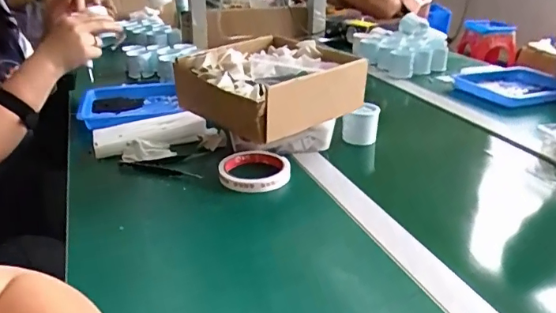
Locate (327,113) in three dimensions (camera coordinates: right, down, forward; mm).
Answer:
(63, -55, 623)

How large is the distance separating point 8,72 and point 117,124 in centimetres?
19.5

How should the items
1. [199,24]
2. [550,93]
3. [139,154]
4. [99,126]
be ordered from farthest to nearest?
[199,24] → [550,93] → [99,126] → [139,154]

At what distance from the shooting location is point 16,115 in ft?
2.218

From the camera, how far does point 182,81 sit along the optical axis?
66.4cm

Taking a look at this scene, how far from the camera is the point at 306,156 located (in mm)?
706

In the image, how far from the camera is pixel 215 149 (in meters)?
0.707

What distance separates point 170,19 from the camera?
1518mm

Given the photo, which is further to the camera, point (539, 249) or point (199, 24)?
point (199, 24)

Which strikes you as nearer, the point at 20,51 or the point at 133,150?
the point at 133,150

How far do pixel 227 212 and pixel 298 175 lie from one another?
4.24 inches

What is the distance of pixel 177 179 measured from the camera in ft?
2.057

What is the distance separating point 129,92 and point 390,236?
24.75 inches

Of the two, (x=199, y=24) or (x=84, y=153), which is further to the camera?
(x=199, y=24)

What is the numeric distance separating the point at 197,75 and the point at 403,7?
4.147 ft

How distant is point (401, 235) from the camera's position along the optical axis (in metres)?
0.481

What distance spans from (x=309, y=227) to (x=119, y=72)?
74.2 centimetres

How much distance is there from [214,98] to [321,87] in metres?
0.137

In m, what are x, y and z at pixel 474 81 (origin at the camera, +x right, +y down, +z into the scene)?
(0.413, -0.157, 1.023)

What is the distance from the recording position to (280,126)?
0.583 metres

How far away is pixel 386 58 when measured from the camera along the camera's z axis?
1136 millimetres

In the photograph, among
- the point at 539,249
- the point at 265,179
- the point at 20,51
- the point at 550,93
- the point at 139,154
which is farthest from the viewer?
the point at 539,249

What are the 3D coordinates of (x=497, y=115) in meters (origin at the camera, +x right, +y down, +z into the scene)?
(0.459, -0.085, 1.019)
